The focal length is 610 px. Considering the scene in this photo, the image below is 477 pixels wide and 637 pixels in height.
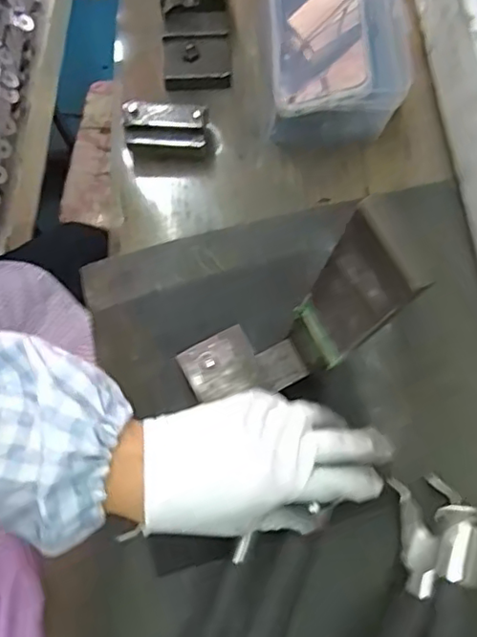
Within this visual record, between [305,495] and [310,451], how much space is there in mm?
26

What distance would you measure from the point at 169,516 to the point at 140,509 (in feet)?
0.06

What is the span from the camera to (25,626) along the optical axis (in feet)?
1.40

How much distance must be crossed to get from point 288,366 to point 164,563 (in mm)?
166

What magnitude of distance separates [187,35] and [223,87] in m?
0.06

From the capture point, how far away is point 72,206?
98.4cm

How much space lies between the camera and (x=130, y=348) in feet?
1.59

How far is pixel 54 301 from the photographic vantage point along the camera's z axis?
0.65 m

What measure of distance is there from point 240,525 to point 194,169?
0.31 m

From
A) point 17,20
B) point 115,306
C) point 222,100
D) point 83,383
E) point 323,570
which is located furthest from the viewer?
point 17,20

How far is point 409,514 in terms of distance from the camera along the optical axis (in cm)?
46.3

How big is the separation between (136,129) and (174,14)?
0.446 feet

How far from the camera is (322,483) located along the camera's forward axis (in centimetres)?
38.0

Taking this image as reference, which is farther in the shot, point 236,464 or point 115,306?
point 115,306

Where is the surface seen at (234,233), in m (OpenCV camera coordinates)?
(-0.003, -0.073, 0.518)

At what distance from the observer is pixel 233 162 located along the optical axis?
1.786ft

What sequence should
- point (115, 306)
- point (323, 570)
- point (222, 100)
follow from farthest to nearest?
point (222, 100) → point (115, 306) → point (323, 570)

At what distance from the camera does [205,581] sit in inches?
17.66

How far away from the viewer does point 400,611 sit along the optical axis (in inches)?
17.19

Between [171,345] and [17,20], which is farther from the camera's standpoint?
[17,20]

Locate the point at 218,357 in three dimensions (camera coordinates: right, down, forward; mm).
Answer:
(-15, 27, 443)

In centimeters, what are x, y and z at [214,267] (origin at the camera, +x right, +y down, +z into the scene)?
(-2.0, -4.4, 50.8)

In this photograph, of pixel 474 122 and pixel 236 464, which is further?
pixel 474 122
